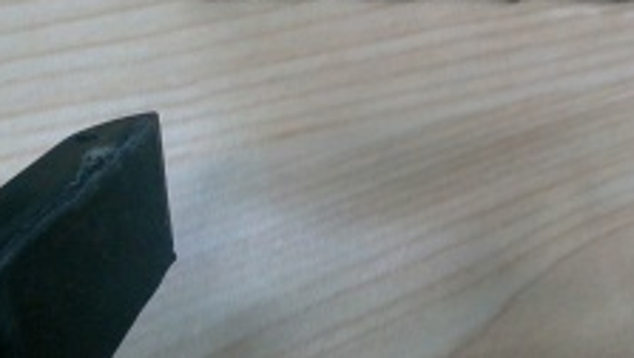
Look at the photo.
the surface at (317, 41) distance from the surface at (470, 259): 2.5 inches
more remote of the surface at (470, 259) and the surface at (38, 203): the surface at (470, 259)
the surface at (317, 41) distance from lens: 5.7 inches
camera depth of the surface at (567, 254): 4.8 inches
